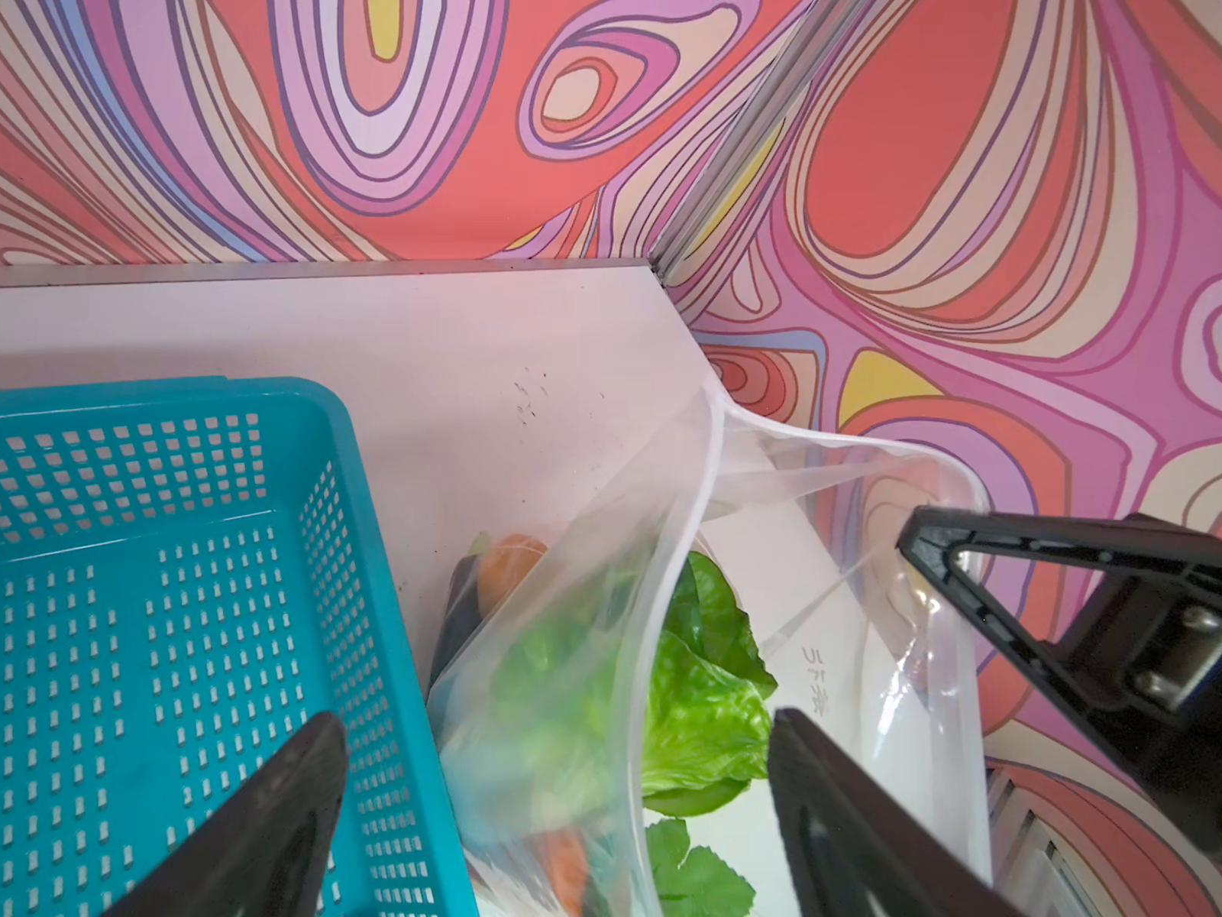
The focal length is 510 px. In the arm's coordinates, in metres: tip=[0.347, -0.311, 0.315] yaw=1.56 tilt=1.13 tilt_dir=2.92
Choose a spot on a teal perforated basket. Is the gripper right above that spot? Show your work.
Teal perforated basket: at (106, 587)
Spot straight below the gripper: (348, 811)
Error right in the image ≈ -0.168 m
Error up in the image ≈ 0.108 m
Image right, in the arm's axes = (cos(yaw), sin(yaw)) = (cos(1.56), sin(1.56)) = (0.011, 1.000)
Image up, in the arm's axes = (-sin(yaw), cos(yaw)) = (-1.000, 0.011)
Move = error right × image right + error up × image up = -0.168 × (0.011, 1.000) + 0.108 × (-1.000, 0.011) = (-0.110, -0.167) m
Goal = tip + move = (0.347, -0.311) + (-0.110, -0.167) = (0.237, -0.478) m
Length of the move = √((-0.110)² + (-0.167)²) = 0.200 m
Lined up (within 0.02 m)? 0.200 ≥ 0.02, so no
